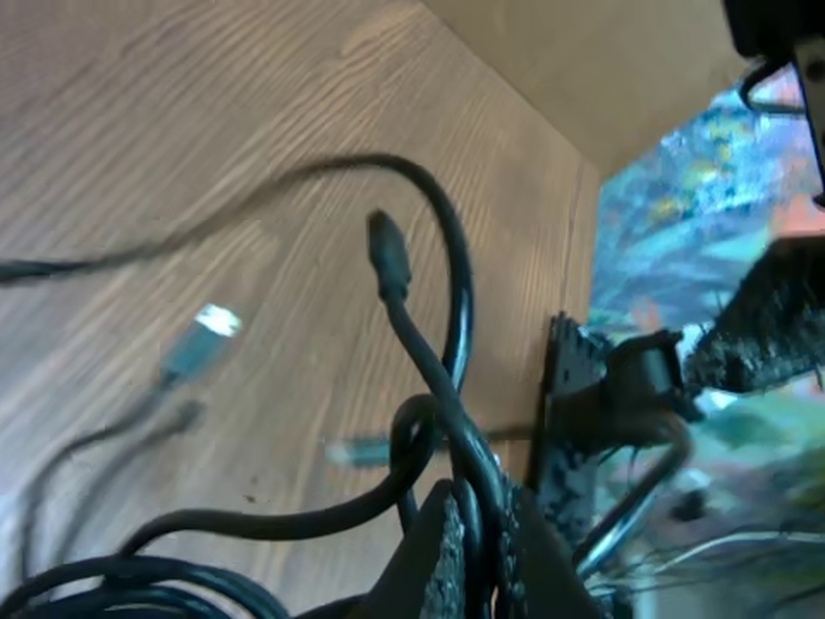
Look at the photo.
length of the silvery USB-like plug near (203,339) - 2.5 in
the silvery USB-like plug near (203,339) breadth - 1.1 in
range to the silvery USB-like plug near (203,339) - 15.4 in
